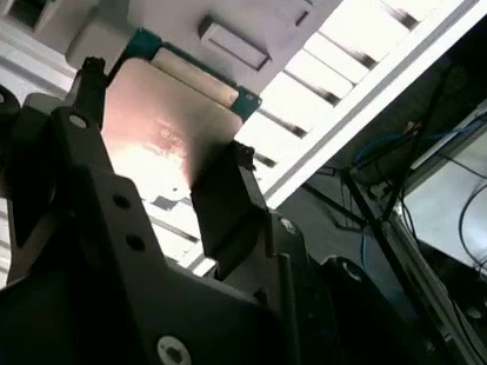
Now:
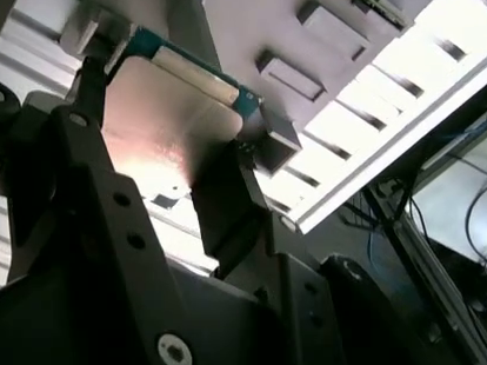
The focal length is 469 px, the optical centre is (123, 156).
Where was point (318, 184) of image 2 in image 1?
[274, 164]
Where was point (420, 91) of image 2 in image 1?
[374, 63]
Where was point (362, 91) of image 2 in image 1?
[312, 62]
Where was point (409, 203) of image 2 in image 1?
[399, 203]
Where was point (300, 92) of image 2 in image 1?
[244, 61]
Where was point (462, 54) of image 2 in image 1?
[415, 23]
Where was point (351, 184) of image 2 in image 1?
[308, 164]
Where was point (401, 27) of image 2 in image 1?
out of view
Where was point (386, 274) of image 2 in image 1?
[380, 280]
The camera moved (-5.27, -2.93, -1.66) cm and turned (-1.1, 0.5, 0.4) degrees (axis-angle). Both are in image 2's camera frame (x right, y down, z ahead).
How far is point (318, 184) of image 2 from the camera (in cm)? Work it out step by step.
Same point in image 1: (274, 164)
Lens distortion: small
Without the rotation = (274, 164) rotated by (1.1, -0.5, -0.4) degrees = (269, 154)
Shift in x = 269 - 318 = -49 px
Pixels from centre = 269 - 123 = 146 px
Depth = (focal length * move right - pixels from centre * move ahead) / shift = (469 * (-5.27) - 146 * (-1.66)) / (-49) = (-2471.63 - (-242.36)) / (-49) = -2229.27 / (-49) = 45.5 cm
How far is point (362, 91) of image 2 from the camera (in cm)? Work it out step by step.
Same point in image 1: (312, 62)
Lens distortion: small
Without the rotation = (312, 62) rotated by (1.1, -0.5, -0.4) degrees = (307, 52)
Shift in x = 307 - 362 = -55 px
Pixels from centre = 307 - 123 = 184 px
Depth = (focal length * move right - pixels from centre * move ahead) / shift = (469 * (-5.27) - 184 * (-1.66)) / (-55) = (-2471.63 - (-305.44)) / (-55) = -2166.19 / (-55) = 39.4 cm
